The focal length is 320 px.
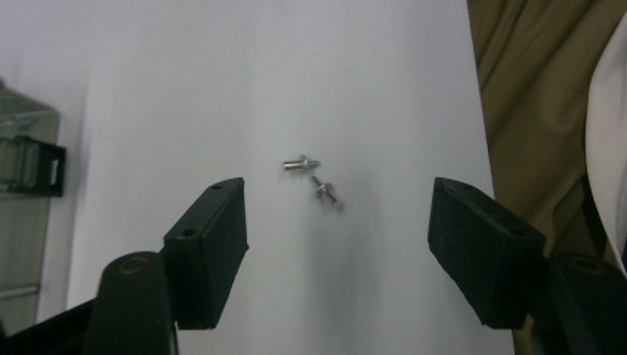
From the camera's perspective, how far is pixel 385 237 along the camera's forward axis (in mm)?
146

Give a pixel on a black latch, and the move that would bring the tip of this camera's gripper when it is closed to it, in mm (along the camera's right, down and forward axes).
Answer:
[25, 170], offset (-145, -11, 36)

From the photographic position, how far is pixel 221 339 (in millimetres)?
148

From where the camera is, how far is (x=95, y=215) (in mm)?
168

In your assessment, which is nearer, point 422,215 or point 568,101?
point 422,215

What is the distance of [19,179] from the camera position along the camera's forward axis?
148 mm

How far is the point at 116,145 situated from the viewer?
17.4 cm

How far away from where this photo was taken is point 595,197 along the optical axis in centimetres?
15.6

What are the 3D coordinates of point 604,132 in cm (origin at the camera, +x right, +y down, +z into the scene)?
(14.8, -2.3, 16.3)

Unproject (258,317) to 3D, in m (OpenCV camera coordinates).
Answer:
(-0.026, 0.064, 0.147)

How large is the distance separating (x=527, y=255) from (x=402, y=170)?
84mm

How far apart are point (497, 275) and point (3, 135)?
0.211m

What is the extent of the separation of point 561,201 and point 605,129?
4.2cm

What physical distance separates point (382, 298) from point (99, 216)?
149 millimetres

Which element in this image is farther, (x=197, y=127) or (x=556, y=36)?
(x=556, y=36)

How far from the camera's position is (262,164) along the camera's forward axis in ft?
0.527

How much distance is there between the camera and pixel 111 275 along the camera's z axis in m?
0.062
